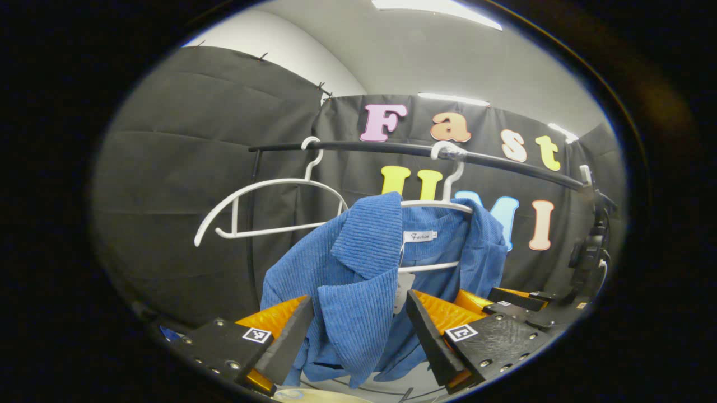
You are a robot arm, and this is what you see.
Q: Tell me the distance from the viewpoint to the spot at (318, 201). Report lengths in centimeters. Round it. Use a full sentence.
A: From where the picture was taken, the spot at (318, 201) is about 105 cm away.
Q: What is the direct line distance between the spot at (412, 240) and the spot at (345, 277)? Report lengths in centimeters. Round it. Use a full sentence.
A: The actual distance between the spot at (412, 240) and the spot at (345, 277) is close to 12 cm.
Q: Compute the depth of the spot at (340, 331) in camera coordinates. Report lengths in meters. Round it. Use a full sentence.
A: The z-distance from the camera to the spot at (340, 331) is 0.12 m.
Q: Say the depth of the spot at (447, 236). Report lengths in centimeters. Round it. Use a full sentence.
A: The camera sees the spot at (447, 236) at a depth of 24 cm.
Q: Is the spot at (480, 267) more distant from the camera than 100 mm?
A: yep
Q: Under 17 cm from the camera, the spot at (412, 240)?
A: nope
